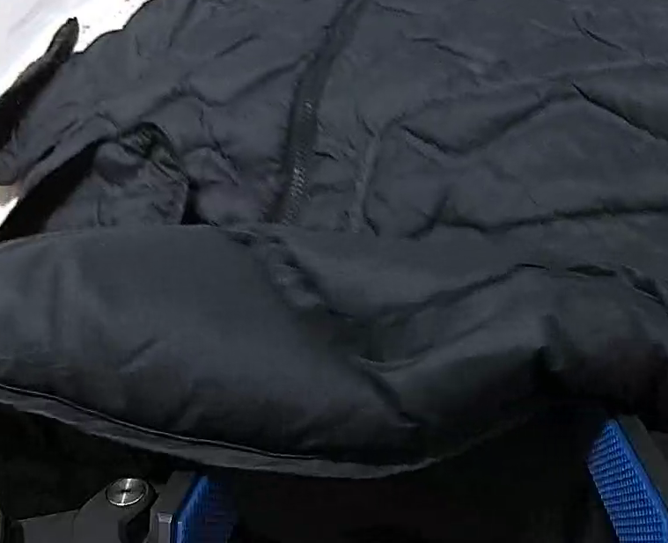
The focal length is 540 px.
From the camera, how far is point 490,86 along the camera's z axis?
231 millimetres

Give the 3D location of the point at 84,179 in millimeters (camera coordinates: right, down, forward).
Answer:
(-164, -56, 322)

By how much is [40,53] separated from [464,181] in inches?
24.75

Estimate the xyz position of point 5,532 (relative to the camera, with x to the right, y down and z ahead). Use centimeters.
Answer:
(-5.8, 4.5, 7.3)

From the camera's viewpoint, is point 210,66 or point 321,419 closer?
point 321,419

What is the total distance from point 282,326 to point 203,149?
0.637 ft

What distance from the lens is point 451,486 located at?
0.147m

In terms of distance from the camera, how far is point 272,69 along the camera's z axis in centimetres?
31.2

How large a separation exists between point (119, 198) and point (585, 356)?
0.864 ft

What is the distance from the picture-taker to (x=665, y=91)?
17.8 centimetres

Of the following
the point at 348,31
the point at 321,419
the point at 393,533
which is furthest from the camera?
the point at 348,31

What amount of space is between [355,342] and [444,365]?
21mm

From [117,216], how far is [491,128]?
197mm

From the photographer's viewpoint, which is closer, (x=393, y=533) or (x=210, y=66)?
(x=393, y=533)

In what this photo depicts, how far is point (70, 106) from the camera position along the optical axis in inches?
16.25

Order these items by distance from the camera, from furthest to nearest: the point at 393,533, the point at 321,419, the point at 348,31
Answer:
the point at 348,31 → the point at 393,533 → the point at 321,419

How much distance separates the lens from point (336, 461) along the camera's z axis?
0.336 ft

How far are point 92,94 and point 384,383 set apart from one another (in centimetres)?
40.5

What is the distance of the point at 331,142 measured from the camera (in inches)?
9.82

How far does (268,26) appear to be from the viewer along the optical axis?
0.350 m

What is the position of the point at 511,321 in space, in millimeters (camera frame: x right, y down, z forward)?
(36, 10, 105)

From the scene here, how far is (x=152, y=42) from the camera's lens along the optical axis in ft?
1.361

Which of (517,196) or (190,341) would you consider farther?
(517,196)
